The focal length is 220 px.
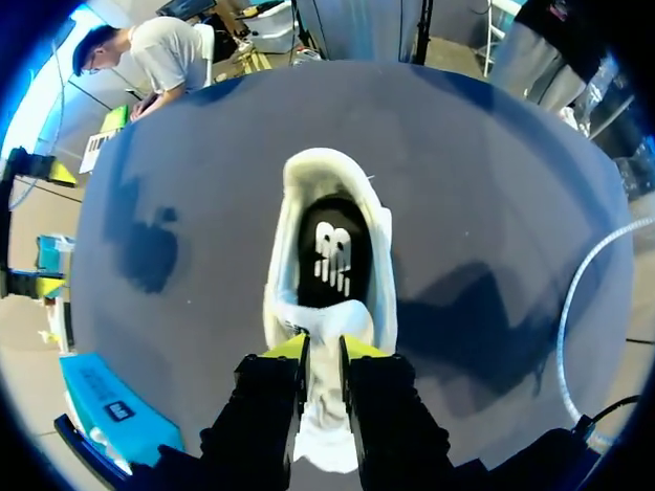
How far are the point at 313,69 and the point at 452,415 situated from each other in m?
0.516

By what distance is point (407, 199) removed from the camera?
0.219 metres

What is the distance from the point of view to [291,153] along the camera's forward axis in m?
0.250

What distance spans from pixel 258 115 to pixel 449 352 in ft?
1.263

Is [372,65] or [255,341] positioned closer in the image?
[255,341]

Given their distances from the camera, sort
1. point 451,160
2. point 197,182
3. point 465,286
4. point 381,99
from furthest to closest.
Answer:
point 197,182
point 381,99
point 451,160
point 465,286

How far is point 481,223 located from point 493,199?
38 millimetres

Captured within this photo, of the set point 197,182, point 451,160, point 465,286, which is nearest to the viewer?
point 465,286

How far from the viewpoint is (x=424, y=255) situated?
207mm

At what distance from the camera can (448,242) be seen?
205mm

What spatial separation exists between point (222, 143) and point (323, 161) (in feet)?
0.803

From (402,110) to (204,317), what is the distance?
1.193ft

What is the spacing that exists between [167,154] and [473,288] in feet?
1.644

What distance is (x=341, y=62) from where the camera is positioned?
0.878 ft

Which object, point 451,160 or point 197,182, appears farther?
point 197,182

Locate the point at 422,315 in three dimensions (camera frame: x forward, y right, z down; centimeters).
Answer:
(19.7, 9.4, 6.9)

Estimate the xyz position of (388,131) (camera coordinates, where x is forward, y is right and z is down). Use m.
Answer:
(0.235, 0.073, -0.138)

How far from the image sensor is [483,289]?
18.9 cm

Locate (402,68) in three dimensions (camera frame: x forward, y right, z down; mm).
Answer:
(249, 118, -277)

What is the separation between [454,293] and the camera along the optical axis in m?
0.195

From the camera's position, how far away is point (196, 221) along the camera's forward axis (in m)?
0.259

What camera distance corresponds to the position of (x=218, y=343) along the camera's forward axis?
22.6 cm

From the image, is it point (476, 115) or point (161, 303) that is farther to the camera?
point (161, 303)
